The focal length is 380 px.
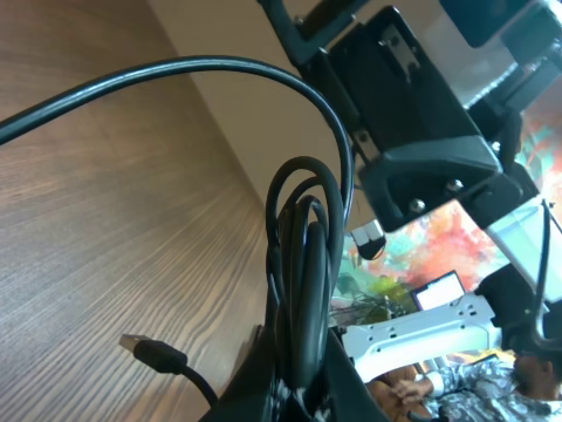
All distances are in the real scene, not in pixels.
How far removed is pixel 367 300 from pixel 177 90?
219.2cm

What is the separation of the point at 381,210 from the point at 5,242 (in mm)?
321

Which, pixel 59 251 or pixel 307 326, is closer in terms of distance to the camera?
pixel 307 326

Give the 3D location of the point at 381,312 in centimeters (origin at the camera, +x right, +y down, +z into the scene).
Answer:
(68.0, 68.5, 253.3)

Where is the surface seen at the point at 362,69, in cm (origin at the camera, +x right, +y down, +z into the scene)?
(5.0, -8.6, 22.9)

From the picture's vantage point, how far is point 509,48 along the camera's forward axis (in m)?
0.181

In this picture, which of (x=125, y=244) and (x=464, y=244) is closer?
(x=125, y=244)

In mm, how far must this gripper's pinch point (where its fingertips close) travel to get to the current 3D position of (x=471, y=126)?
156

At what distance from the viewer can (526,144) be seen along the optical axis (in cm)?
227.2

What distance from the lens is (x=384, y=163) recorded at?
5.83 inches

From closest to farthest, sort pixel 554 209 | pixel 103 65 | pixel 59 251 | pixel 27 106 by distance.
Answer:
pixel 59 251 < pixel 27 106 < pixel 103 65 < pixel 554 209

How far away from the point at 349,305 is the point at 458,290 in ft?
2.459

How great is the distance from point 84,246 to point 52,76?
0.229 metres

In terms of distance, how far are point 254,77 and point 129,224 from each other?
0.562 m

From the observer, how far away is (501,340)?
0.450 meters

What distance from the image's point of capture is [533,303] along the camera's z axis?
41.9 cm

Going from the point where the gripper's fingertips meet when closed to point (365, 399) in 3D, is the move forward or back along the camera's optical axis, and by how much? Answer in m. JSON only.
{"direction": "back", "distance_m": 0.035}

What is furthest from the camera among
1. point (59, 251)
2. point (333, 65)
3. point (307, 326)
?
point (59, 251)

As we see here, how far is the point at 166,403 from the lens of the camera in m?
0.411

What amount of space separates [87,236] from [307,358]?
0.406 metres

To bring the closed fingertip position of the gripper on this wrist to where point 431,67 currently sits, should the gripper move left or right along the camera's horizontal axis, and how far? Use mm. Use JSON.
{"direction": "right", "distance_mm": 78}

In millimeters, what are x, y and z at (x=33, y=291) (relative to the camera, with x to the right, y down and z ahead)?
(-213, 69, 335)

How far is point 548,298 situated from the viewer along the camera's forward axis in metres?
0.408

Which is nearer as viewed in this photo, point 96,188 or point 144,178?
point 96,188

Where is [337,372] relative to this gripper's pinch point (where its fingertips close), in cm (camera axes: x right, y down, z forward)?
(0.6, -0.5, -2.7)

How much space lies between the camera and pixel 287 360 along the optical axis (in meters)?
0.075

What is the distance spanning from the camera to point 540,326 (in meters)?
0.418
